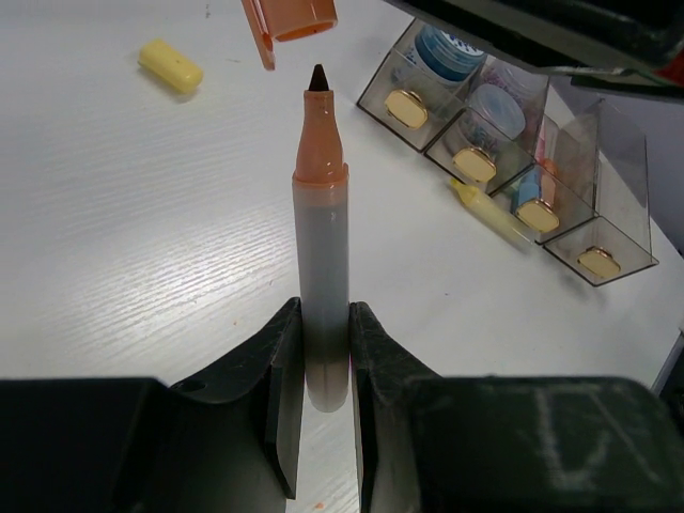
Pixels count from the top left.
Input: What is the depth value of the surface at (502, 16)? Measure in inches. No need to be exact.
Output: Estimated at 3 in.
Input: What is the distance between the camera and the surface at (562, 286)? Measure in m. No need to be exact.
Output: About 0.42 m.
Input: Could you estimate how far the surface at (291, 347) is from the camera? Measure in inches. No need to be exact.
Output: It's 4 in away.
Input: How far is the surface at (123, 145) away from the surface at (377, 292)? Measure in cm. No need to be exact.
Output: They're about 20 cm apart.
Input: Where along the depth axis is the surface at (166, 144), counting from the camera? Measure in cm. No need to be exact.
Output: I'd say 28 cm.
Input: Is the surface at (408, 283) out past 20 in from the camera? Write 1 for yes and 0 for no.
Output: 0
